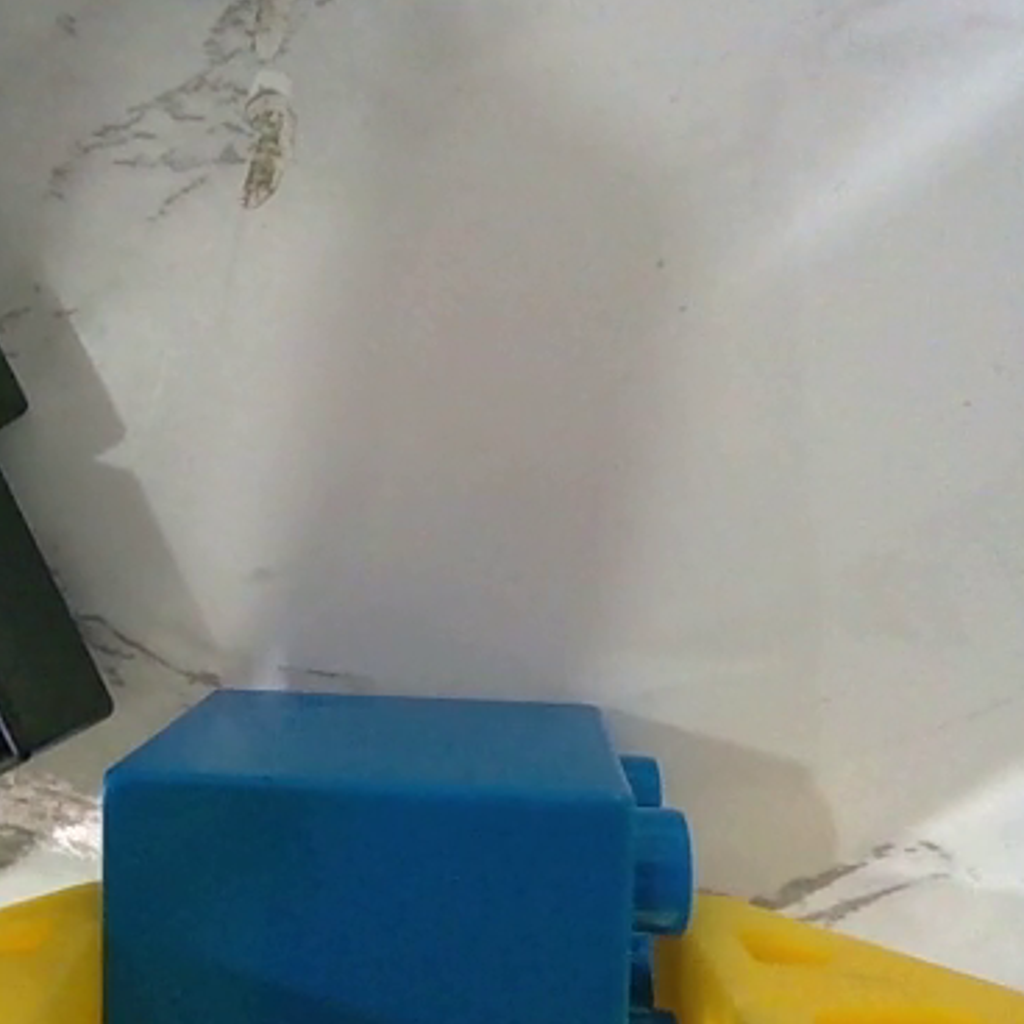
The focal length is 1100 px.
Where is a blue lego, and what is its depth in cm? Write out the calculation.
Location: (377, 905)
Endpoints: (104, 939), (635, 939)
Span in the image = 635 - 104 = 531 px
Actual span ~ 3.8 cm
Depth = focal length * actual span / span in the image = 1100 * 3.8 / 531 = 7.9 cm
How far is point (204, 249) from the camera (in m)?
0.11
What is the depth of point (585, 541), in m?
0.11
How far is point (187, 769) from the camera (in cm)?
8.1
